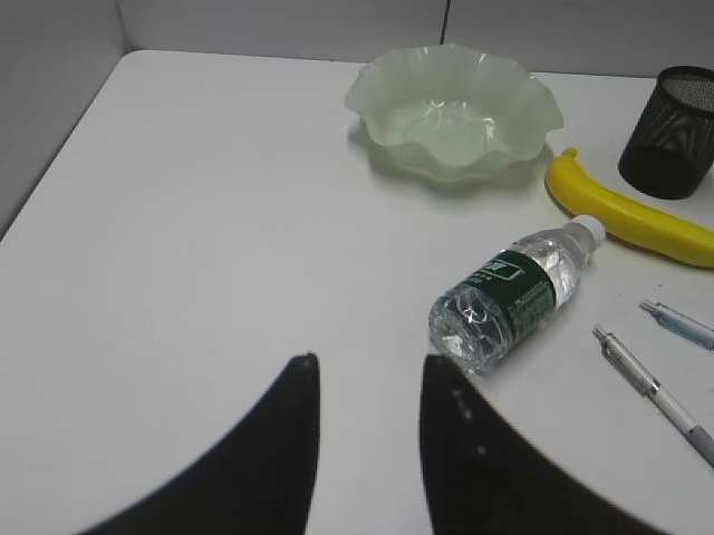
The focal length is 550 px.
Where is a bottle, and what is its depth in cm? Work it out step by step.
Position in the image: (499, 303)
Edges: (494, 259), (546, 316)
Size in the image = √((546 - 494)² + (316 - 259)²) = 77 px
Actual size ≈ 5.5 cm
Distance from the camera = focal length · actual size / size in the image = 550 · 5.5 / 77 = 39.3 cm
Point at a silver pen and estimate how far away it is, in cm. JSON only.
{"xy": [616, 351], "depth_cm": 41.1}
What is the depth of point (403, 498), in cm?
33.9
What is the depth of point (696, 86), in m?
0.52
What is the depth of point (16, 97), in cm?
49.3
